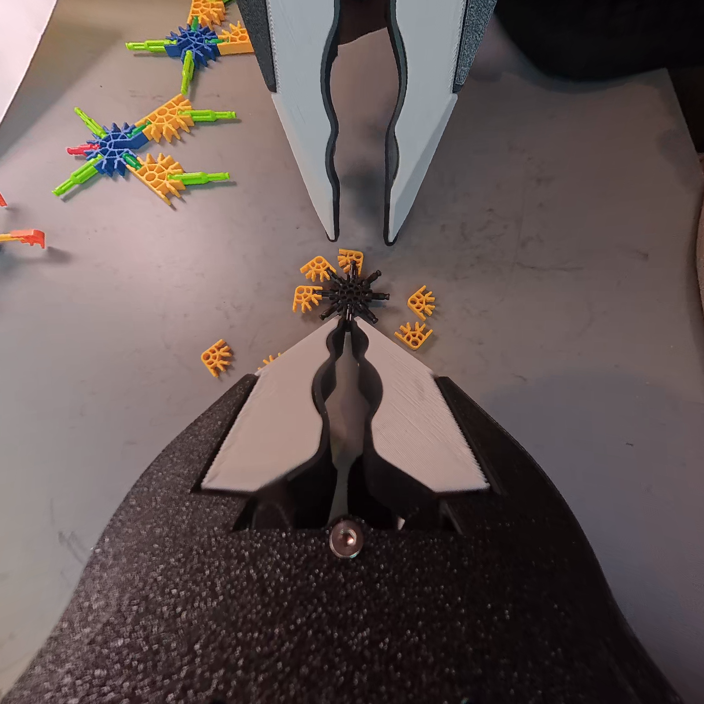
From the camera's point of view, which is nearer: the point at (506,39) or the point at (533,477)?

the point at (533,477)

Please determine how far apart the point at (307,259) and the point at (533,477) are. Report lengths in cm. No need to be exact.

~15 cm

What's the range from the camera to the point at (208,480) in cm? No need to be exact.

~7 cm

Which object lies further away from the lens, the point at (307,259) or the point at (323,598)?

the point at (307,259)

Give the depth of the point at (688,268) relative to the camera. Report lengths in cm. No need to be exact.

~16 cm

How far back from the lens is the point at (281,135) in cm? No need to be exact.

~20 cm

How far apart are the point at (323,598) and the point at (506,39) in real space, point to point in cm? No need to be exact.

~34 cm

